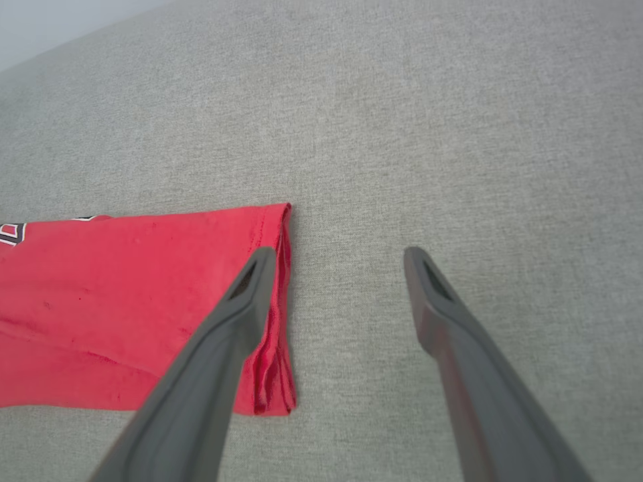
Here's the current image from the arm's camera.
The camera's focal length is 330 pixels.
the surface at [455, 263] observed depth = 17.6 cm.
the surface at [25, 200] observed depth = 29.6 cm.
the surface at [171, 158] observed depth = 25.4 cm.
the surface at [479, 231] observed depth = 17.6 cm.
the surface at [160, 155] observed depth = 25.9 cm.
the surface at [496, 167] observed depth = 18.3 cm.
